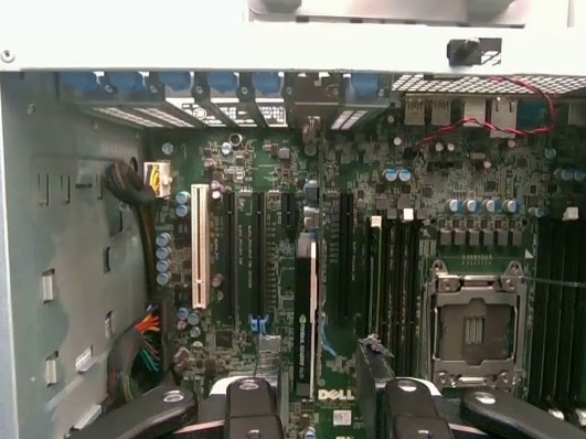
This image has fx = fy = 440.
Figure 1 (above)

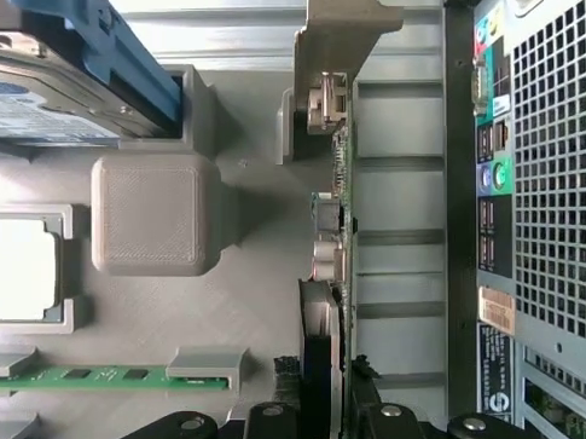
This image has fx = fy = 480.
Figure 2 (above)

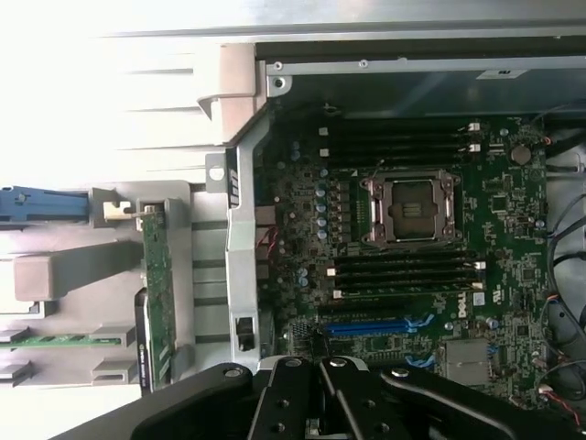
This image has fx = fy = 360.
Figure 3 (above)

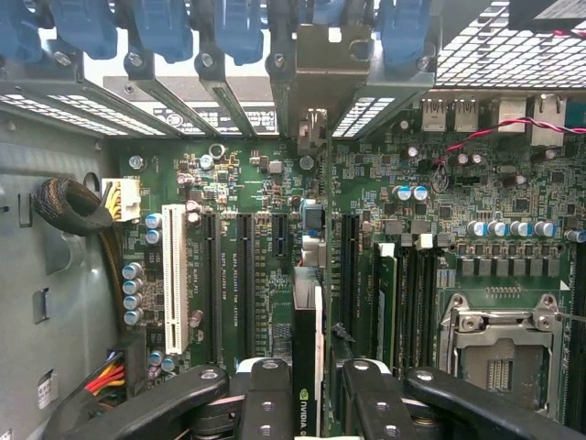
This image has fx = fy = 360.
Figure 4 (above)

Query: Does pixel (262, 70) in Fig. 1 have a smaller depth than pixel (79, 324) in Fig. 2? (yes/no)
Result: yes
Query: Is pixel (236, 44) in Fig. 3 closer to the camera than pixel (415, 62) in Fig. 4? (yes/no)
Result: no
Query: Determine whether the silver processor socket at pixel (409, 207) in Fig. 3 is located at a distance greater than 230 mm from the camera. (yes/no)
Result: yes
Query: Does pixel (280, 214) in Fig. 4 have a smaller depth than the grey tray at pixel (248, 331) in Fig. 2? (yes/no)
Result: yes
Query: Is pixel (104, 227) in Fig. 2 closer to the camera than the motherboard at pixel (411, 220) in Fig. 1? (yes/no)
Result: yes
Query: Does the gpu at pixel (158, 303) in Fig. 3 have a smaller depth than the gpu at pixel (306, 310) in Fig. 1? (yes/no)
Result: no
